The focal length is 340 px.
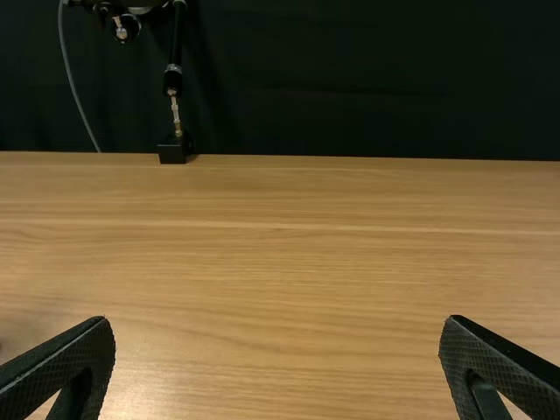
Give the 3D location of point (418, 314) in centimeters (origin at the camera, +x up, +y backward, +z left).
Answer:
(-9.1, -29.7, -12.7)

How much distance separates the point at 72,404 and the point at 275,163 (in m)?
0.524

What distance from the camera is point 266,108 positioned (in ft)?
2.229

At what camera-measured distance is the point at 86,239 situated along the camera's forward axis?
1.319 ft

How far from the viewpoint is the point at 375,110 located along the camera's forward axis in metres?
0.654

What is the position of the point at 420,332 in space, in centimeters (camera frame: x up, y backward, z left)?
(-10.1, -28.2, -12.2)

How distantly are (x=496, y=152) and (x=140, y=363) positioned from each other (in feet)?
2.349

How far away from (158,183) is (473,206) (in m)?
0.456

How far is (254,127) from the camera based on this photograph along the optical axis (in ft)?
2.305

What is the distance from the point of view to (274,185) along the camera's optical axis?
0.516 meters

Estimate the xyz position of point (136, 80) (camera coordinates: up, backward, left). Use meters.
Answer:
(0.256, -0.661, 0.269)

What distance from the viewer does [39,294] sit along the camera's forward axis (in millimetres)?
325

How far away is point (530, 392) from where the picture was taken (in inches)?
2.42

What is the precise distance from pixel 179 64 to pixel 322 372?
0.553 metres

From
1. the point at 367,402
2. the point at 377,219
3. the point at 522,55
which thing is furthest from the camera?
the point at 522,55

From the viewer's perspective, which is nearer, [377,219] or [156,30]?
[377,219]

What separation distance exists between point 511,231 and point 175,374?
0.403 metres

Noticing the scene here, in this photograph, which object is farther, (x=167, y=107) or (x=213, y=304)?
(x=167, y=107)

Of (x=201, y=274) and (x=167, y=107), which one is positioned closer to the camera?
(x=201, y=274)

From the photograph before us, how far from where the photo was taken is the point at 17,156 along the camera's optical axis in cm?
63.8

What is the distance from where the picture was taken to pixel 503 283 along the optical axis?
12.96 inches

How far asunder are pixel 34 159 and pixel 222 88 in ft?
1.227

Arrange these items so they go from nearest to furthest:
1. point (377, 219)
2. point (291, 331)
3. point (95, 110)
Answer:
point (291, 331) < point (377, 219) < point (95, 110)
